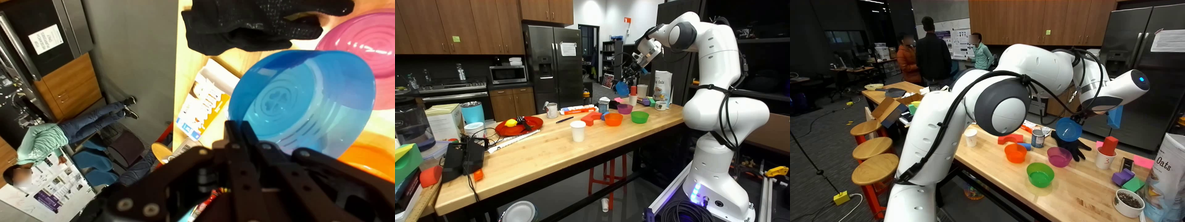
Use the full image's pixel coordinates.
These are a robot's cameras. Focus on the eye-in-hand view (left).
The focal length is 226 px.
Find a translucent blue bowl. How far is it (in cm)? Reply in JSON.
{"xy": [279, 95], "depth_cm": 19.4}
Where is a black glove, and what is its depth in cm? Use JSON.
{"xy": [234, 28], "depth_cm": 31.4}
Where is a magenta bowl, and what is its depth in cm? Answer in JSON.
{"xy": [367, 43], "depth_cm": 27.7}
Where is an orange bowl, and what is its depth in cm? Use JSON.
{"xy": [373, 158], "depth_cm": 34.9}
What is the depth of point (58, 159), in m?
5.16
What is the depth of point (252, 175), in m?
0.09
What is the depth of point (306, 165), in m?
0.11
